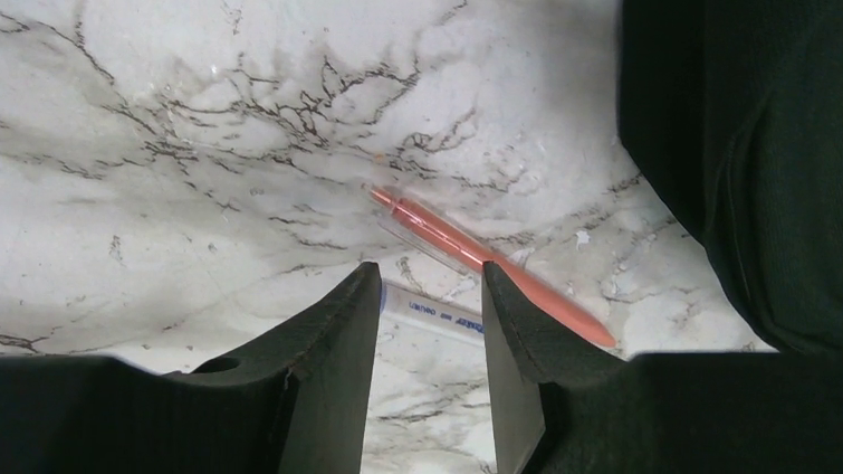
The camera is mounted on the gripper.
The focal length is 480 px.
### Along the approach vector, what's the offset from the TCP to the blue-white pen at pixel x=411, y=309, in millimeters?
11 mm

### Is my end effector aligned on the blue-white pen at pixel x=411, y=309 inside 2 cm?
no

